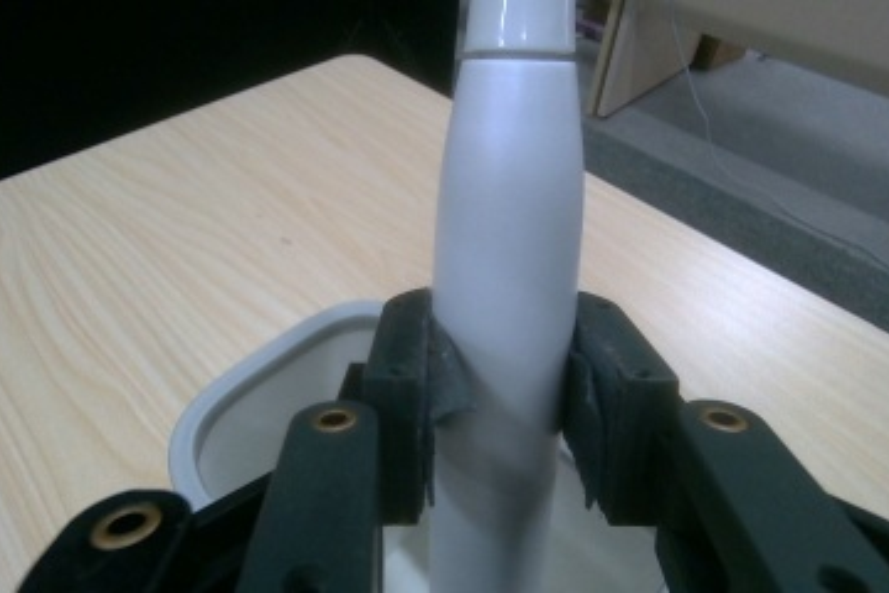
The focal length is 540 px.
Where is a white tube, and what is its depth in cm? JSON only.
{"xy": [509, 184], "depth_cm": 8.1}
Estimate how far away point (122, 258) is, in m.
0.323
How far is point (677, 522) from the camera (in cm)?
6.9
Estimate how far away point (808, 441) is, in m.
0.260
